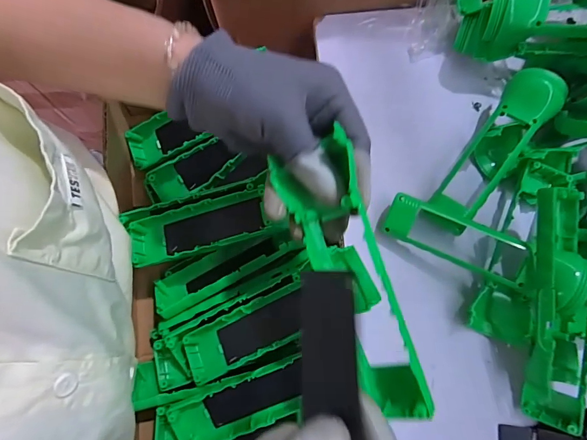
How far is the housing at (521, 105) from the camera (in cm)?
33.6
